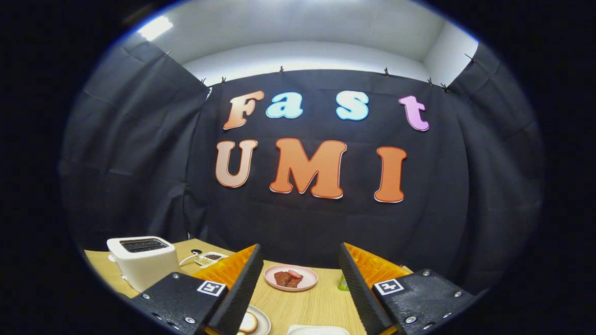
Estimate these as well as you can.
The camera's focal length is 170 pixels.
the black cloth wall at (323, 232) depth (meters): 0.734
deeper object, the small tray at (210, 259) vs the spot at (161, 147): spot at (161, 147)
lens-to-pink plate at (291, 278) distance (meters): 0.470
the spot at (348, 238) depth from viewpoint (meters): 0.702
camera range to the spot at (216, 175) (meters): 0.964
estimated depth of the spot at (399, 232) (meters): 0.650
proximity winner the spot at (346, 160) vs the spot at (197, 132): spot at (346, 160)
camera range to the spot at (381, 134) (meters): 0.792
